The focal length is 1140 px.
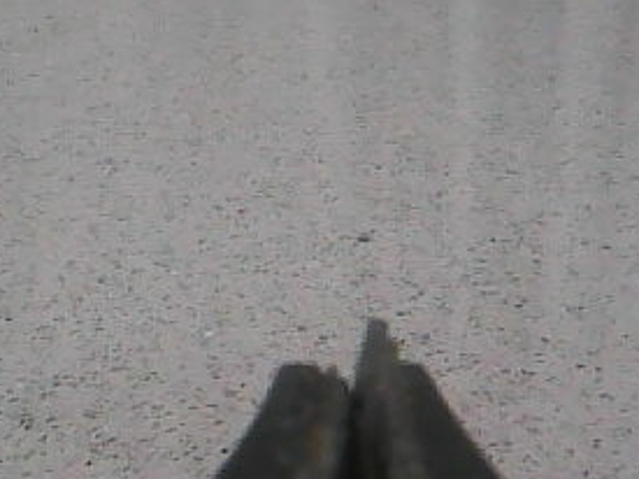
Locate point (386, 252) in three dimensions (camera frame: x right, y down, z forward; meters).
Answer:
(0.027, 0.005, 0.457)

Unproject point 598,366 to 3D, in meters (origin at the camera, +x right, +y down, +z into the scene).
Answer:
(0.095, 0.043, 0.389)

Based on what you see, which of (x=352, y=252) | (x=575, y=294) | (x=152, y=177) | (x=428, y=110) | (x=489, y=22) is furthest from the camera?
(x=489, y=22)

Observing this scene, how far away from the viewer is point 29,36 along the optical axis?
68.1 cm

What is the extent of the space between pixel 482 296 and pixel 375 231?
0.06 m

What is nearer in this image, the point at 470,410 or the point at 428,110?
the point at 470,410

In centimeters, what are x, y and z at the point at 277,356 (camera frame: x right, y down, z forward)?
(-1.4, 4.1, 40.0)

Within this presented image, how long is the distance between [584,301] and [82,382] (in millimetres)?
183

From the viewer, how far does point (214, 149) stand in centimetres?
54.2

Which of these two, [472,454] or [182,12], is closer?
[472,454]

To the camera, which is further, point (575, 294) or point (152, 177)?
point (152, 177)

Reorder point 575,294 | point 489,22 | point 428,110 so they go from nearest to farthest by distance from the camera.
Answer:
point 575,294, point 428,110, point 489,22

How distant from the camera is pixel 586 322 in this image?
16.23 inches

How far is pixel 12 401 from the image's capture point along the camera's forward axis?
1.252 feet

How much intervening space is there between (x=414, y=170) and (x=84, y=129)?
6.60 inches

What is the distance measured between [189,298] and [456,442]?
336mm

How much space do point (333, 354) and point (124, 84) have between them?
0.27 meters

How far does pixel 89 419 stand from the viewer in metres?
0.37

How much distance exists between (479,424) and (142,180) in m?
0.22

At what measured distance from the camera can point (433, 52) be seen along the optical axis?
2.127 ft

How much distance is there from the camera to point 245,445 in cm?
10.1

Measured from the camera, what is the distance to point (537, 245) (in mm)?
459

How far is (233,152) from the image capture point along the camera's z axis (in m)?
0.54
